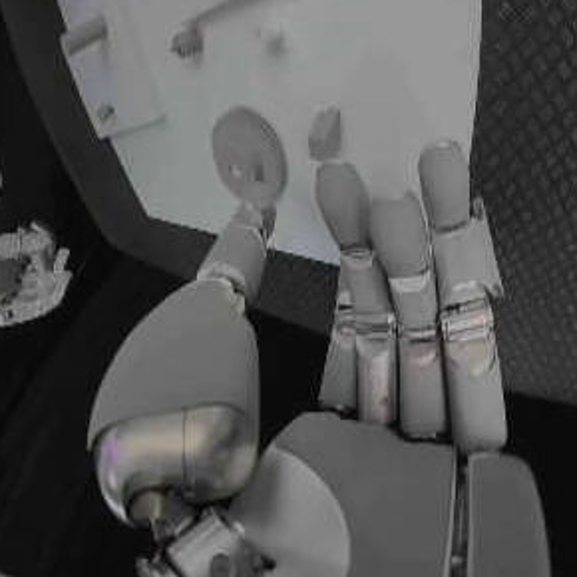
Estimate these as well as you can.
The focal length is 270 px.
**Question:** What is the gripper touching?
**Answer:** A flat, round grey piece, at the thumb tip.

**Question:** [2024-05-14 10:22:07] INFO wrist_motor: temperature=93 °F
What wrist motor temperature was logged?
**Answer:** The logged wrist motor temperature was 93 °F.

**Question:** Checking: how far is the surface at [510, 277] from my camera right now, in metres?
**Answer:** approximately 0.146 m

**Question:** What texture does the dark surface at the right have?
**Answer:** It has a raised, repeating tread-like texture.

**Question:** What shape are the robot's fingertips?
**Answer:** The fingertips are rounded and oval.

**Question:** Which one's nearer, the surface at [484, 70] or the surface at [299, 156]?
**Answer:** the surface at [484, 70]

